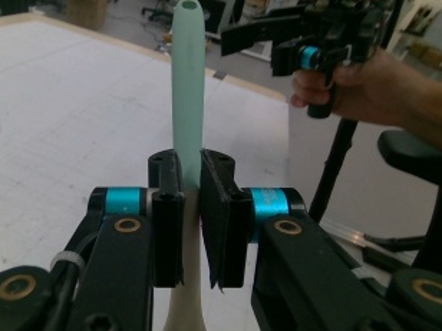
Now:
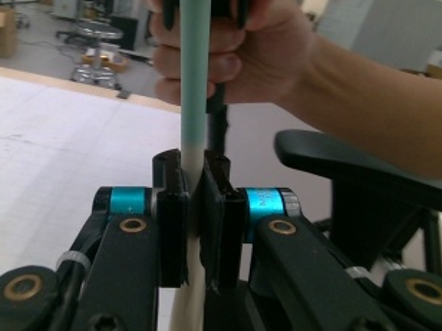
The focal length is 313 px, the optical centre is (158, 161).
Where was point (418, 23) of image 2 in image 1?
out of view
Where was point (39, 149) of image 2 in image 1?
[151, 113]
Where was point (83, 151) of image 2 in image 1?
hidden
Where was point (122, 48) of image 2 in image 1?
[207, 29]
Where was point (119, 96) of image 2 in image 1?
[216, 76]
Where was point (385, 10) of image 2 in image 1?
out of view
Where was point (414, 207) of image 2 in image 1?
out of view
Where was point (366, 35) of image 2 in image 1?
out of view
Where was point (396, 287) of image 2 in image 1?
on the gripper
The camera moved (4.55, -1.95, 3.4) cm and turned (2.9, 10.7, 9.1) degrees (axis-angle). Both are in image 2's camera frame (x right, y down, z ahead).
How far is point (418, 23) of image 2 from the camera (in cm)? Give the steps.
Match in image 1: out of view, so can't triangulate
Depth ≈ 322.0 cm
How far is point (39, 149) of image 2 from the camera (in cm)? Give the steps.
Match in image 1: (151, 113)
Lens distortion: small
Without the rotation = (151, 113) rotated by (-2.9, -10.7, -9.1) degrees = (86, 135)
Parallax in x = 86 - 39 = 47 px
Pixels from centre = 86 - 158 = -72 px
Depth = (focal length · move right - pixels from centre · move ahead) / parallax = (313 · 4.55 - (-72) · 3.4) / 47 = (1424.15 - (-244.8)) / 47 = 1668.95 / 47 = 35.5 cm
